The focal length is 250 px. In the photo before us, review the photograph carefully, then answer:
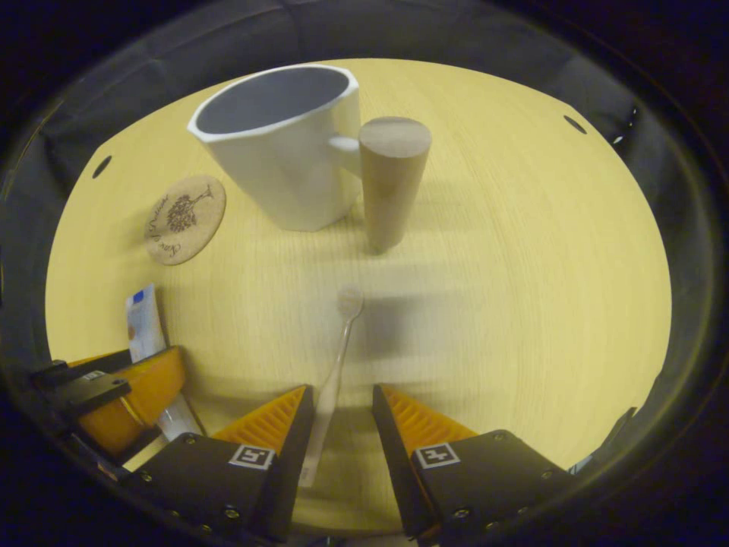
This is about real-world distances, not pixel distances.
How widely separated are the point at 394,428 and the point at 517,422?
147 mm

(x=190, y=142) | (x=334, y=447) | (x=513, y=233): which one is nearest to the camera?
(x=334, y=447)

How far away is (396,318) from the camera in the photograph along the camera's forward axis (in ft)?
0.56

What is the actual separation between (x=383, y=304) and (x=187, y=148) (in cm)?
32.6

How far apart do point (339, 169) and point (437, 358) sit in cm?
15.8

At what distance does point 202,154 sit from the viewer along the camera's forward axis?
213mm

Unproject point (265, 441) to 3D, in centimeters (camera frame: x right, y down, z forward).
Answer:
(-4.1, 8.2, 7.5)

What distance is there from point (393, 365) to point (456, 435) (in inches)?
3.35

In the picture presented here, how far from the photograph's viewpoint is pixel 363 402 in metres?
0.16

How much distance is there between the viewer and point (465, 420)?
0.15m

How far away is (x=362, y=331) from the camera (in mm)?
169

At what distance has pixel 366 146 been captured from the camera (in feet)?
0.25

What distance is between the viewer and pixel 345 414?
15.5 centimetres

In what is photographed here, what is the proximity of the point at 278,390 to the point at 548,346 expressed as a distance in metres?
0.23

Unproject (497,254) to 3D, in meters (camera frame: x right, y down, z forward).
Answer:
(0.109, -0.018, 0.179)

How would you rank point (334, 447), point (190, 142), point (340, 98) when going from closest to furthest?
point (340, 98)
point (334, 447)
point (190, 142)

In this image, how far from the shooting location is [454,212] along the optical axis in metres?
0.19

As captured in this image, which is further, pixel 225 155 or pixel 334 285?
pixel 334 285

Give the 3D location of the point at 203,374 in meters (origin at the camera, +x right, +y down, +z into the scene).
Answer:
(-0.138, 0.099, 0.161)

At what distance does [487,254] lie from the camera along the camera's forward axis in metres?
0.18

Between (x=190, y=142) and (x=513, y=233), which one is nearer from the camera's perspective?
(x=513, y=233)

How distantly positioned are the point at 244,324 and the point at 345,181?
0.464 feet
